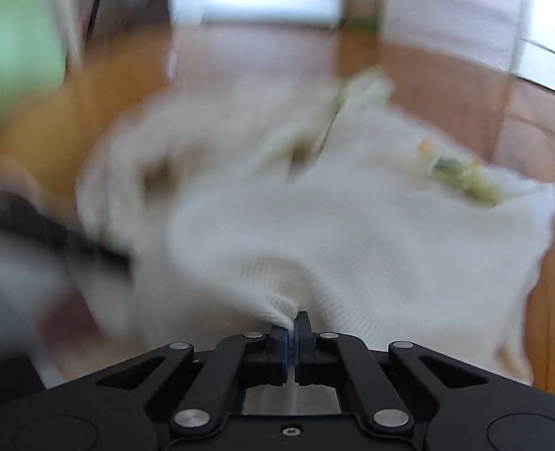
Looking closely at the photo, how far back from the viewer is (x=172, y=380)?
0.233 ft

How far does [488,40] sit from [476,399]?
1065mm

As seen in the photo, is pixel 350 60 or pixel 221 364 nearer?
pixel 221 364

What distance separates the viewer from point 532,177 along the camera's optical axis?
320mm

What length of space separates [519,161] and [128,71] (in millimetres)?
767

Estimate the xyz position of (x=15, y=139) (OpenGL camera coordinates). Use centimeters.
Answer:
(-47.1, 16.2, -45.1)

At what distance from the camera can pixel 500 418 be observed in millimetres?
46

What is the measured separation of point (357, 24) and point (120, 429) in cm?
122.1

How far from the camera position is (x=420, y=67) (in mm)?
641

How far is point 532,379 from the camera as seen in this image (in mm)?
150

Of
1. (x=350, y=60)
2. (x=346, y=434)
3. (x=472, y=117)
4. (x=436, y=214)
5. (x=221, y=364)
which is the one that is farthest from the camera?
(x=350, y=60)

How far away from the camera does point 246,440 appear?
0.162 feet

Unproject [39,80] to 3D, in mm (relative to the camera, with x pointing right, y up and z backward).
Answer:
(-713, 444, -743)

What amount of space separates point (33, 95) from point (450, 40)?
46.43 inches

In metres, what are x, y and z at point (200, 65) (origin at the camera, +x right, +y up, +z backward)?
(-0.158, 0.326, -0.616)

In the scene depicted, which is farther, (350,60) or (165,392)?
(350,60)

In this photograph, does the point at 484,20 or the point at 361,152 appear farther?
the point at 484,20

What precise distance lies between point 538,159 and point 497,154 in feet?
0.27

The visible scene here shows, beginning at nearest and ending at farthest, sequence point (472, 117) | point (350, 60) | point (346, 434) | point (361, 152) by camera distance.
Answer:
point (346, 434) < point (361, 152) < point (472, 117) < point (350, 60)

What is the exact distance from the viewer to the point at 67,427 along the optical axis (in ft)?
0.15

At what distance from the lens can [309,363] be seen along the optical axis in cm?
9.0

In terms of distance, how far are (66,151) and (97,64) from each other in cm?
59.4

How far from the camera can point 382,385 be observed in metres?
0.06
